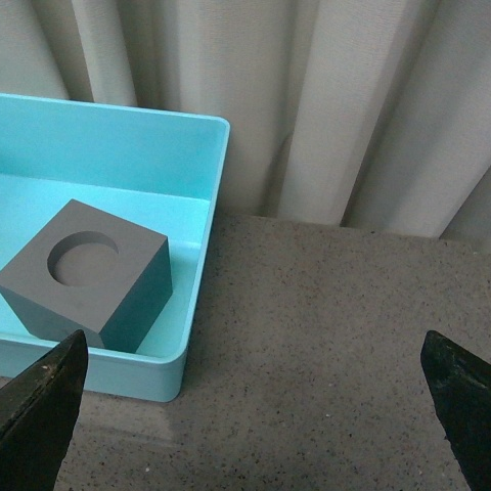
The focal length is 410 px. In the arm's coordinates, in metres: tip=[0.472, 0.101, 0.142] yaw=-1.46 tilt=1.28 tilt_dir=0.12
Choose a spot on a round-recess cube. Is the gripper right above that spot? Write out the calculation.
Round-recess cube: at (85, 270)
Going straight down, the gripper lands: below the image
Error right in the image: about -0.102 m
Error up in the image: about 0.139 m
Image right, in the arm's axes = (cos(yaw), sin(yaw)) = (cos(-1.46), sin(-1.46)) = (0.111, -0.994)
Image up, in the arm's axes = (-sin(yaw), cos(yaw)) = (0.994, 0.111)
Move = error right * image right + error up * image up = -0.102 * (0.111, -0.994) + 0.139 * (0.994, 0.111) = (0.127, 0.117) m
Goal = tip + move = (0.472, 0.101) + (0.127, 0.117) = (0.599, 0.218) m
Length of the move = sqrt(0.127^2 + 0.117^2) = 0.173 m
Lined up (within 0.02 m)? 0.173 >= 0.02, so no
